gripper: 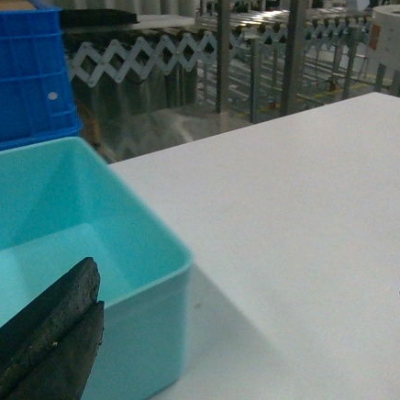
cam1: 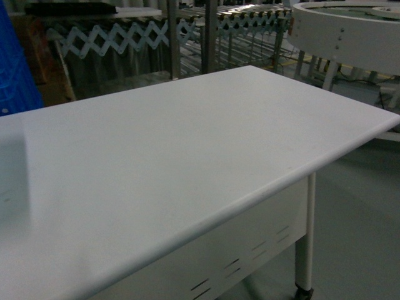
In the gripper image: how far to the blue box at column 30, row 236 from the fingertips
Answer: 374 mm
